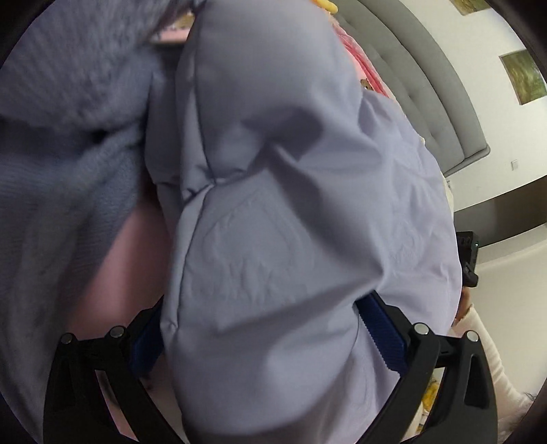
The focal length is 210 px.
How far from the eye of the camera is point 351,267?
89 mm

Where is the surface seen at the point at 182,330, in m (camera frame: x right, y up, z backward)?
(-0.034, -0.039, -0.070)

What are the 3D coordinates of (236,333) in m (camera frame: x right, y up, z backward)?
(-0.012, -0.038, -0.071)

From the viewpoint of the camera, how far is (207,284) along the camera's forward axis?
3.08 inches

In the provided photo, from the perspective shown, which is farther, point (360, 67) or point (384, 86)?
point (384, 86)

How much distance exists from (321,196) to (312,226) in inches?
0.54

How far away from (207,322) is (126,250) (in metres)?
0.06

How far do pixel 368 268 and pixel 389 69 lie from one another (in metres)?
1.40

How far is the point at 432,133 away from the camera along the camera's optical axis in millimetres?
965

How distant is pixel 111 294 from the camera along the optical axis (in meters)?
0.08

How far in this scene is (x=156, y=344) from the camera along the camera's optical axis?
70mm

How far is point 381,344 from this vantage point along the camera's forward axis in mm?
76

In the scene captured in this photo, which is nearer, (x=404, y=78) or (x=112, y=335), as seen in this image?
(x=112, y=335)

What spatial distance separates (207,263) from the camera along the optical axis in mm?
80

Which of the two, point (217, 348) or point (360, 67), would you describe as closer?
point (217, 348)

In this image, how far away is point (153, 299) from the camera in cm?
10.1

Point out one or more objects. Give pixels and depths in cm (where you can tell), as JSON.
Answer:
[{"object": "grey padded headboard", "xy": [421, 82], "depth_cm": 80.5}, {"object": "fuzzy blue-grey knit garment", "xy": [65, 143]}, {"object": "padded lavender jacket", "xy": [274, 212]}]
